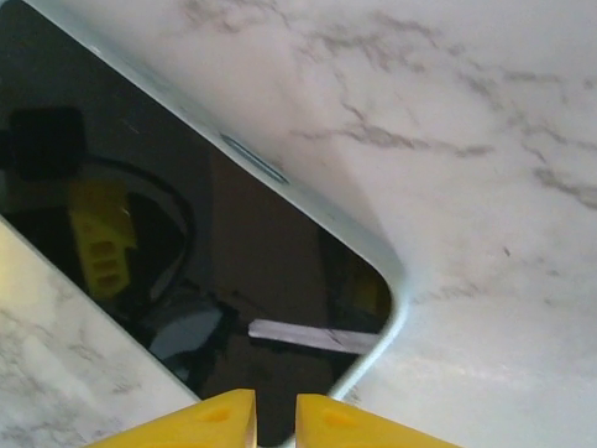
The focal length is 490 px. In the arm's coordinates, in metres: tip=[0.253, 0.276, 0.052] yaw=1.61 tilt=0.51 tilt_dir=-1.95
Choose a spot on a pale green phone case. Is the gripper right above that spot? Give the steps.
Pale green phone case: at (252, 159)
Spot straight below the gripper: (342, 342)
Gap right in the image ~ -0.027 m
Gap up in the image ~ 0.045 m
Image right, in the arm's axes = (cos(yaw), sin(yaw)) = (cos(1.61), sin(1.61)) = (-0.039, 0.999)
Image up, in the arm's axes = (-sin(yaw), cos(yaw)) = (-0.999, -0.039)
Move = gap right * image right + gap up * image up = -0.027 * (-0.039, 0.999) + 0.045 * (-0.999, -0.039) = (-0.044, -0.029) m
Target = tip + move = (0.253, 0.276) + (-0.044, -0.029) = (0.209, 0.247) m
Distance to move = sqrt((-0.044)**2 + (-0.029)**2) = 0.053 m
Lined up (within 0.02 m)? 0.053 >= 0.02, so no
